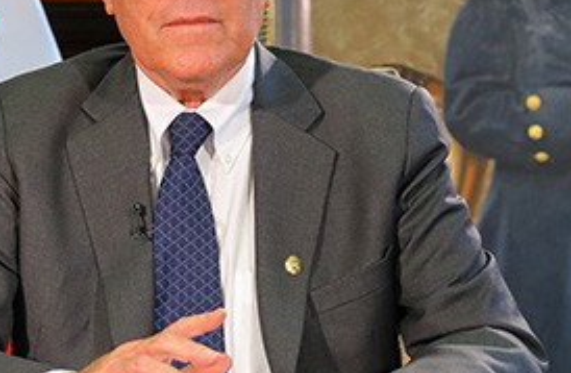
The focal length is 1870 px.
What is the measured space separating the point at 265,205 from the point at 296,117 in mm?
149

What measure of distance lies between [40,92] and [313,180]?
41 cm

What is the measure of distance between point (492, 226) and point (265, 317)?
159 cm

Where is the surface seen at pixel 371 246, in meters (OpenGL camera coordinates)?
(0.11, -0.08, -2.49)

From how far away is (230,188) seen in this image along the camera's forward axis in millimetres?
2548

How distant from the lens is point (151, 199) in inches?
97.6

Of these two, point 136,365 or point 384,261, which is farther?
point 384,261

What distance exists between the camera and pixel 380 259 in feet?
8.16

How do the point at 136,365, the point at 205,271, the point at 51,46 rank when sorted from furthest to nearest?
the point at 51,46, the point at 205,271, the point at 136,365

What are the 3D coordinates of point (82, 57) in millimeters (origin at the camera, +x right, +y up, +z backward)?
(-291, 185, -2672)

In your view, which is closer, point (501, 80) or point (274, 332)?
point (274, 332)

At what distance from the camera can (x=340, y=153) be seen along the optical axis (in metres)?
2.54

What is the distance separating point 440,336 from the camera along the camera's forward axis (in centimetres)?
242

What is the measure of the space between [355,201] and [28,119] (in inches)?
18.1

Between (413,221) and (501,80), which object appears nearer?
(413,221)

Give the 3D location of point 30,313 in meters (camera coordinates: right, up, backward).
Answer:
(-0.34, -0.17, -2.45)

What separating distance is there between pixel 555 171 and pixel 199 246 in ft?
5.39

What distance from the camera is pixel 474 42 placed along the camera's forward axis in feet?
12.9

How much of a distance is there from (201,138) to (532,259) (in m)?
1.54

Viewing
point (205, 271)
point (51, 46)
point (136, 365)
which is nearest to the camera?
point (136, 365)

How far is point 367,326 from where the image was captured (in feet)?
8.11

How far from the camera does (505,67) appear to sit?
12.9 ft

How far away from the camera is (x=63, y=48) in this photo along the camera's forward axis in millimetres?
4233
